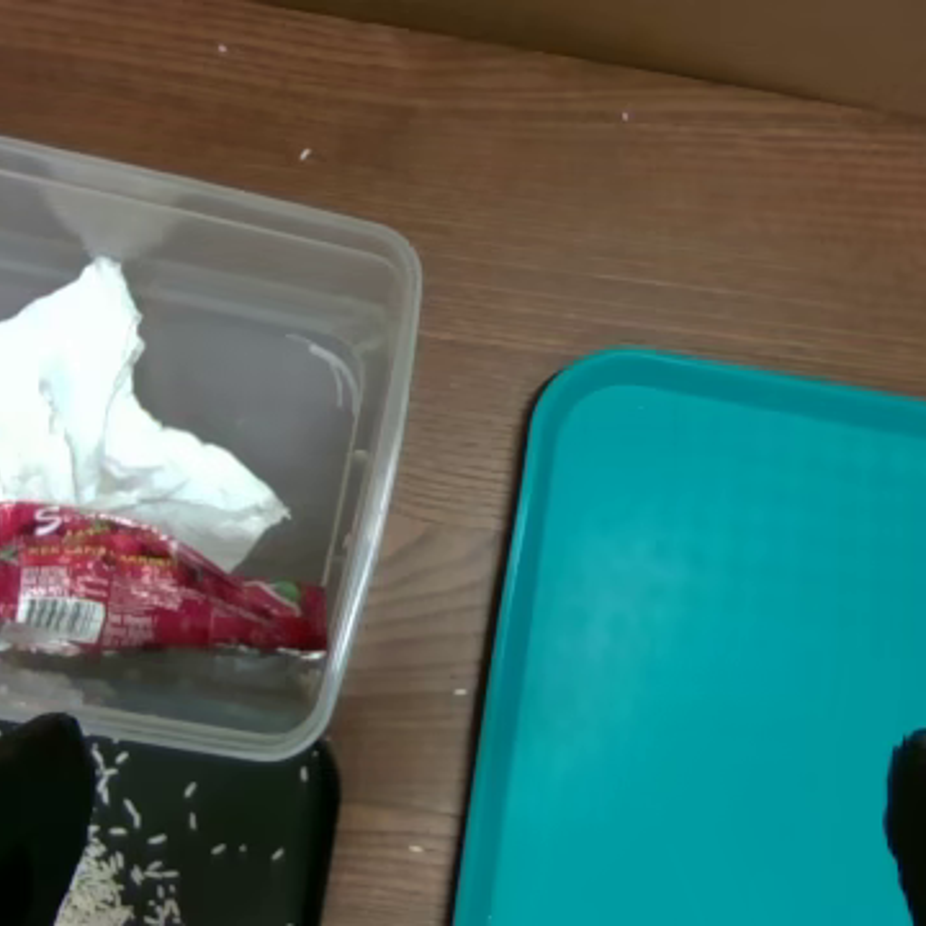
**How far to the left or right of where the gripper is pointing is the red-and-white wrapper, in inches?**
left: 6.1in

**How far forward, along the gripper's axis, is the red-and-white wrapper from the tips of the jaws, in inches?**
7.9in

